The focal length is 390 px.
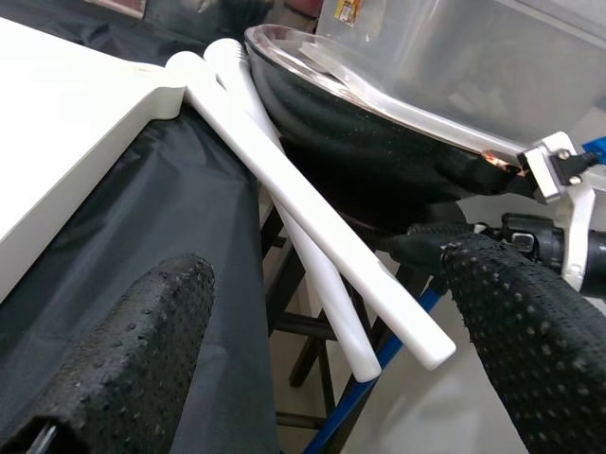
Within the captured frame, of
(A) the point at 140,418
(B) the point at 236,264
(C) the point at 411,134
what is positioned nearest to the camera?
(A) the point at 140,418

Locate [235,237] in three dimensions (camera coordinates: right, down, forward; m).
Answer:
(-0.052, 0.005, 0.276)

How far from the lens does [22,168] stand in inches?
8.27

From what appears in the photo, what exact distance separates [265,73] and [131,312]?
1.212 feet

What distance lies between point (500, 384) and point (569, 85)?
15.49 inches

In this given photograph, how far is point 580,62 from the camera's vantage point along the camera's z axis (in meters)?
0.346

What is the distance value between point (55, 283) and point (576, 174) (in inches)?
12.11

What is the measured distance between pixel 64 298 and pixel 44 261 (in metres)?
0.028

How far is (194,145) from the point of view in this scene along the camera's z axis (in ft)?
1.194

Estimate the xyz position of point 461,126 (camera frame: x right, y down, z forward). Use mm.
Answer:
(132, -90, 327)

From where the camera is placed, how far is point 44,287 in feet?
0.610

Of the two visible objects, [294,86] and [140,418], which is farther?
[294,86]

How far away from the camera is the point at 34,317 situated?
172 mm

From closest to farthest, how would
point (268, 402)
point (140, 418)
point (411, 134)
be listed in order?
1. point (140, 418)
2. point (268, 402)
3. point (411, 134)

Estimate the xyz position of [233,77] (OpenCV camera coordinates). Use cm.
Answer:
(-8.5, -17.7, 43.7)

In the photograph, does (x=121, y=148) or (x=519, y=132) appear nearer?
(x=121, y=148)

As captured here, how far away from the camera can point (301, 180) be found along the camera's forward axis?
1.142 ft

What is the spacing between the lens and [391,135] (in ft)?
1.111

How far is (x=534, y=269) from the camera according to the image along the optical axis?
7.7 centimetres

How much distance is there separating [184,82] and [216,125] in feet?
0.217

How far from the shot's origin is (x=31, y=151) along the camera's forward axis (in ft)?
0.738

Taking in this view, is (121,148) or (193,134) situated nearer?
(121,148)

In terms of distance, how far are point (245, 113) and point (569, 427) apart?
391 mm
